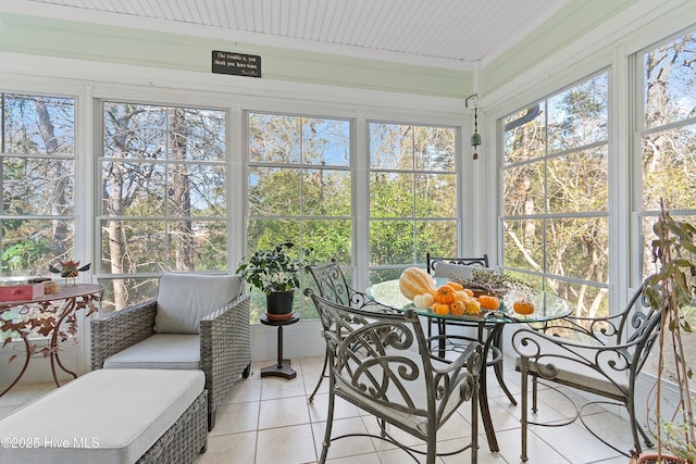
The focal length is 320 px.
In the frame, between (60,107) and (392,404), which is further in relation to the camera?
(60,107)

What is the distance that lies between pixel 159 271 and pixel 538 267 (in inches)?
127

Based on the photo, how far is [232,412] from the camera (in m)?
2.05

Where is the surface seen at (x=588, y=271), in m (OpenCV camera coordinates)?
(1.72, 0.28, 2.26)

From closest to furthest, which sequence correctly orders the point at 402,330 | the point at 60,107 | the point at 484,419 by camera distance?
the point at 402,330 → the point at 484,419 → the point at 60,107

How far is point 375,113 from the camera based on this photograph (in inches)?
121

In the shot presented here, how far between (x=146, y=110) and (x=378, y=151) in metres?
2.08

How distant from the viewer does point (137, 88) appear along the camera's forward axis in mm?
2604

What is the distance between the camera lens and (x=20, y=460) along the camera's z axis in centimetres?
108

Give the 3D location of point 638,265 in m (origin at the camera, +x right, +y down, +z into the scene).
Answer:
(1.79, 0.21, 1.94)

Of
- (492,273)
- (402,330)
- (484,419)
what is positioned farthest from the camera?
(492,273)

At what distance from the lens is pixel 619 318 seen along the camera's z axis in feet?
6.81

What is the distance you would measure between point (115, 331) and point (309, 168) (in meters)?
1.90

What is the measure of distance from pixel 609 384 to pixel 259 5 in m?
3.23

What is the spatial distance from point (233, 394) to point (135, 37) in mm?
2917

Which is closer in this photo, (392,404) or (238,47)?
(392,404)

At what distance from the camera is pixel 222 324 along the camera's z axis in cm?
198

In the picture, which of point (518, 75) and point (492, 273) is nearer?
point (492, 273)

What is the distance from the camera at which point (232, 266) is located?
2.79 m

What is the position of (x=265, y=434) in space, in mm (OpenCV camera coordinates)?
(-478, 1178, 1839)

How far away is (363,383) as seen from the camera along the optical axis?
146 cm

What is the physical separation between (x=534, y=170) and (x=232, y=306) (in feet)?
8.80

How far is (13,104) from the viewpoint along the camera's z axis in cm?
246
